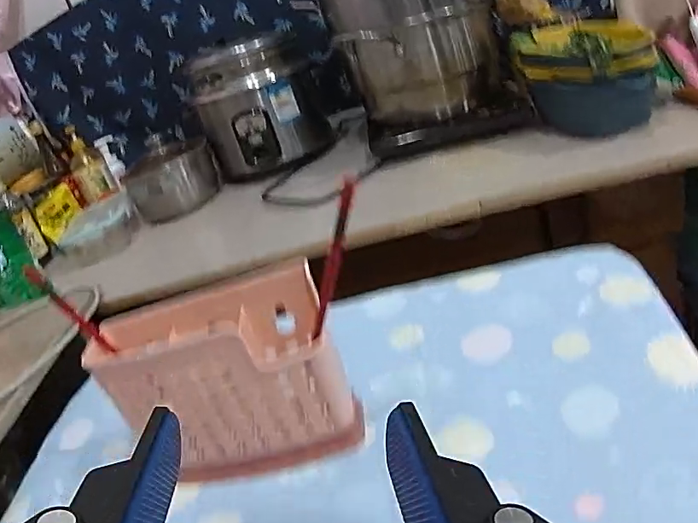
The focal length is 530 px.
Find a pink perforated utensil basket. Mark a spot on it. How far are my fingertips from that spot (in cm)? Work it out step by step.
Where the fingertips would meet: pixel (288, 436), depth ≈ 12.9 cm
Pink perforated utensil basket: pixel (258, 396), depth ≈ 38.6 cm
Forward = object depth - fingertip depth = 38.6 - 12.9 = 25.7 cm
Right of the fingertips ≈ -2.0 cm
Down from the fingertips ≈ 4.2 cm
Straight-line distance = √(forward² + right² + down²) = √(25.7² + (-2.0)² + 4.2²) = 26.1 cm
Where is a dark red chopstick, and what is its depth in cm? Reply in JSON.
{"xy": [324, 299], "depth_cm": 36.3}
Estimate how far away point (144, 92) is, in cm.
121.6
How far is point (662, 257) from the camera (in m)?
0.74
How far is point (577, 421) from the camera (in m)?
0.34
